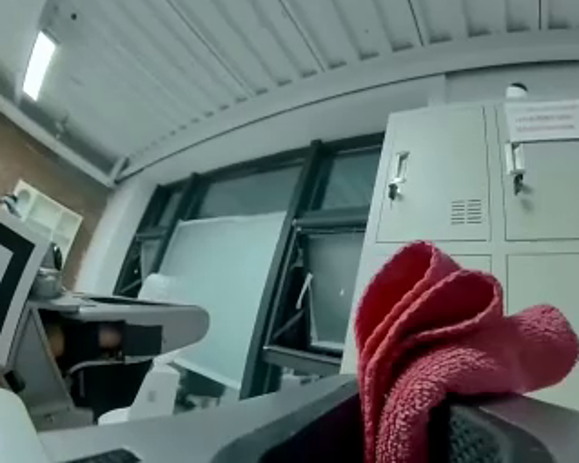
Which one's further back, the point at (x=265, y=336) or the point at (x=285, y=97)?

the point at (x=285, y=97)

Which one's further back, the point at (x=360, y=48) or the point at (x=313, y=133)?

the point at (x=313, y=133)

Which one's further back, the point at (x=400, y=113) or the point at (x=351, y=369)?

the point at (x=400, y=113)

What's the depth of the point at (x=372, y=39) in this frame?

approximately 1.5 m

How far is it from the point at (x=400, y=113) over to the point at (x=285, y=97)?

approximately 1.5 m

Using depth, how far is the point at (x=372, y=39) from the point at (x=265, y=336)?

approximately 2.0 m

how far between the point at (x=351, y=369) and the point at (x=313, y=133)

approximately 1.9 m

